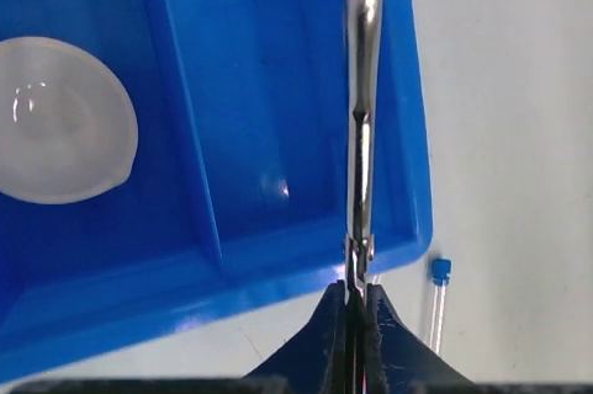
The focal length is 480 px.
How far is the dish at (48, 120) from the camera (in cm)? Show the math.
Real span ≈ 6.6 cm
Opposite edges: (51, 38), (51, 203)
Apparent span = 203 - 38 = 165 px
Distance from the camera = focal length × real span / apparent span = 480 × 6.6 / 165 = 19.2 cm
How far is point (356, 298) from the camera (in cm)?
12.4
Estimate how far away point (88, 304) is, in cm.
18.2
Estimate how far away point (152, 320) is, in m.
0.17
